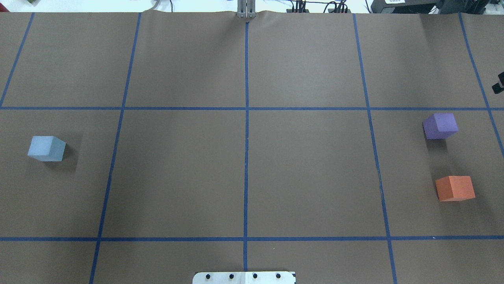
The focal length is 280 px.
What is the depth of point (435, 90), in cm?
93.3
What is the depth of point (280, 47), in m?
0.985
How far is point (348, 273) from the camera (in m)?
0.731
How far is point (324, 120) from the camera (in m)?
0.891
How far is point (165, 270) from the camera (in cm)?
73.0
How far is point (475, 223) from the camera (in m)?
0.786
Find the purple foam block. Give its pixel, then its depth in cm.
(437, 126), 82.0 cm
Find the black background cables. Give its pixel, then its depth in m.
(301, 4), 1.131 m
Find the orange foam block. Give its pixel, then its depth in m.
(449, 188), 0.761 m
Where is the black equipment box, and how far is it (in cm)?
(467, 6), 114.8 cm
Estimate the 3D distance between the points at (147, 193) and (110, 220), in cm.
12.0
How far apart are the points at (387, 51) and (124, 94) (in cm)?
92.6
